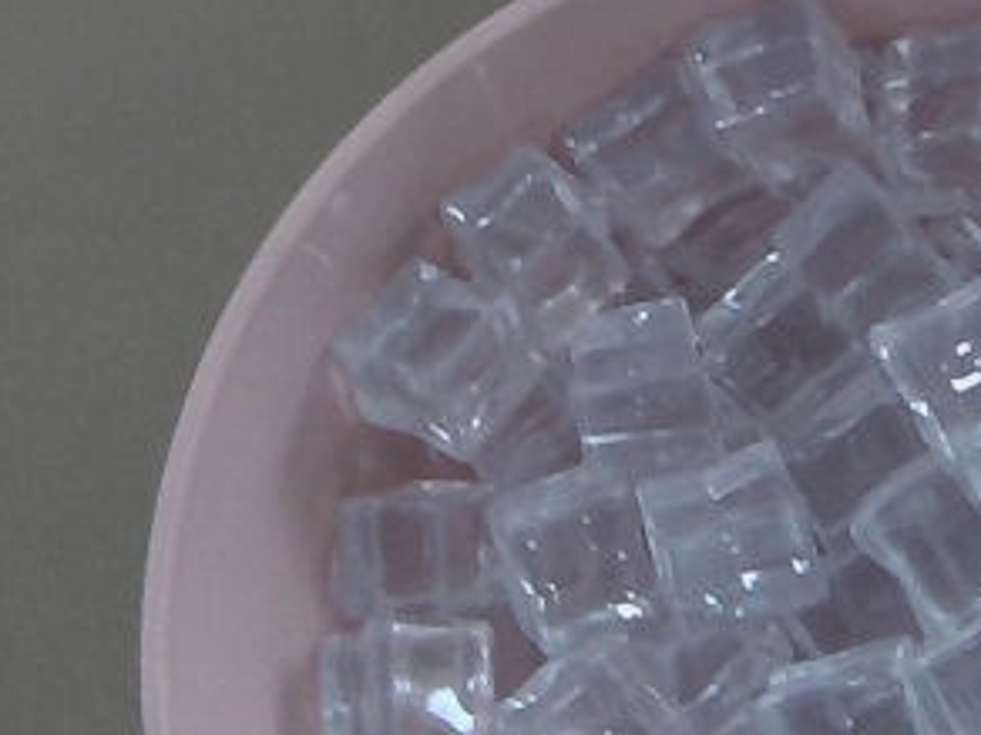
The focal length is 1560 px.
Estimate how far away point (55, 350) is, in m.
0.310
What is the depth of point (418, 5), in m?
0.317
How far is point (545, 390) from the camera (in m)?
0.247
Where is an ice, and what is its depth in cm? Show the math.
Pixel: (408, 686)
Endpoints: (320, 701), (492, 701)
Apparent size = 492 - 320 = 172 px
Real size: about 2.7 cm
Distance = focal length * real size / apparent size = 1560 * 2.7 / 172 = 24.5 cm
